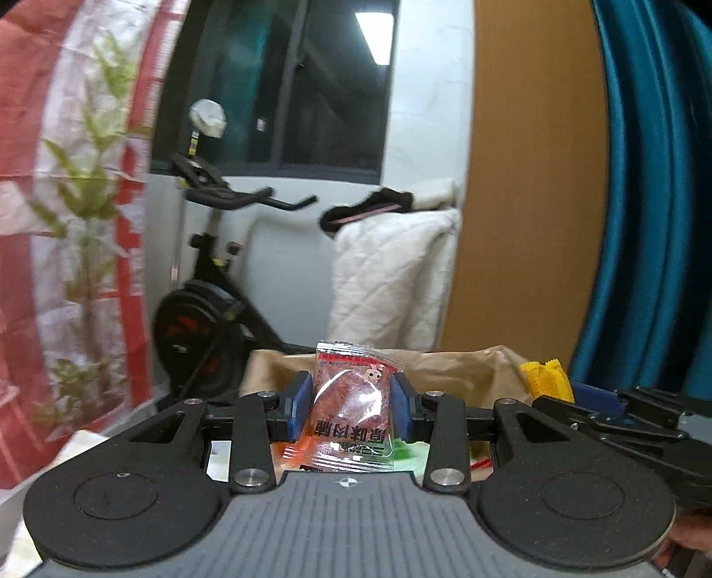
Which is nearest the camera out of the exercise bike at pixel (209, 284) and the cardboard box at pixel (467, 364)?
the cardboard box

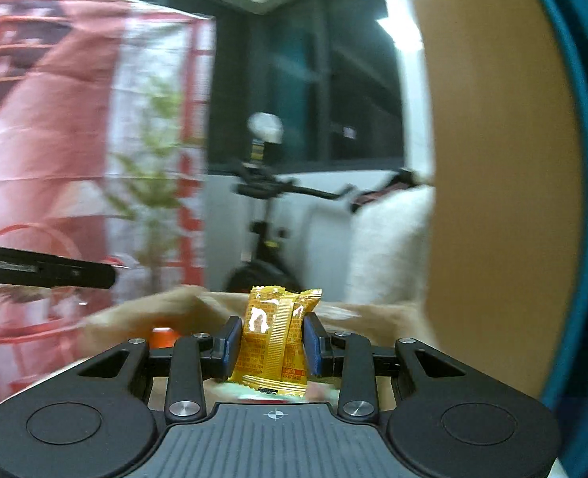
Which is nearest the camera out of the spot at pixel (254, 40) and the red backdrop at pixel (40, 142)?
the red backdrop at pixel (40, 142)

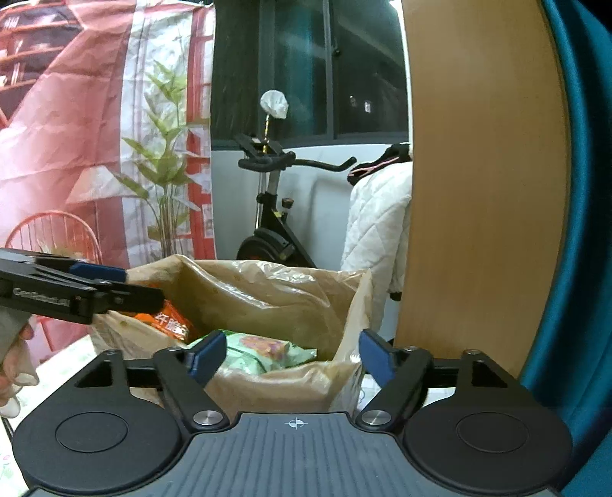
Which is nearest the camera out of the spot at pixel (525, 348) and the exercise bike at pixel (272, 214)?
the spot at pixel (525, 348)

